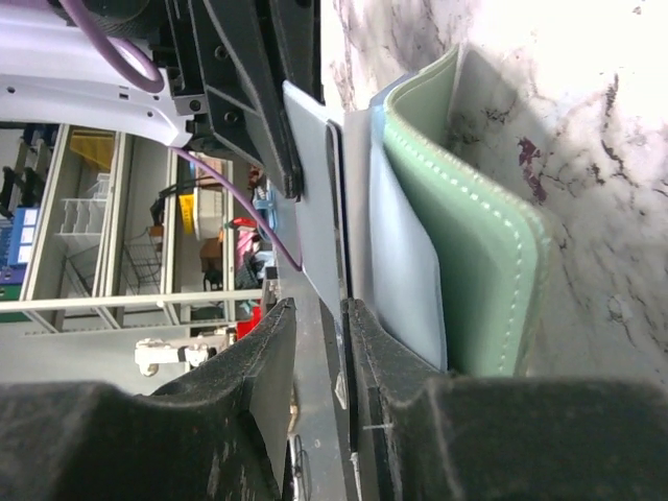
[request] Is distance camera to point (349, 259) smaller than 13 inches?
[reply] Yes
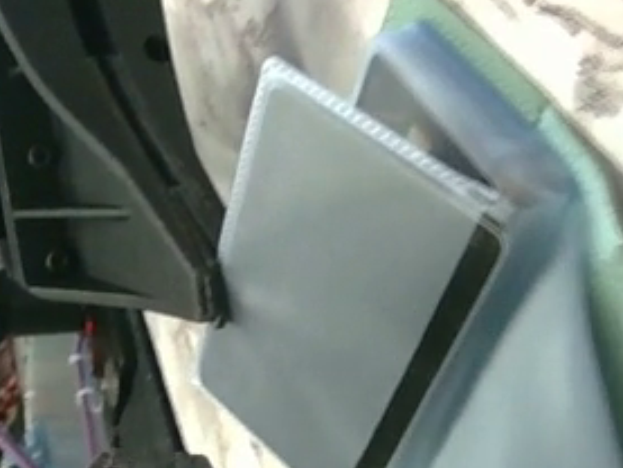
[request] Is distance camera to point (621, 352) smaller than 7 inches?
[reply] Yes
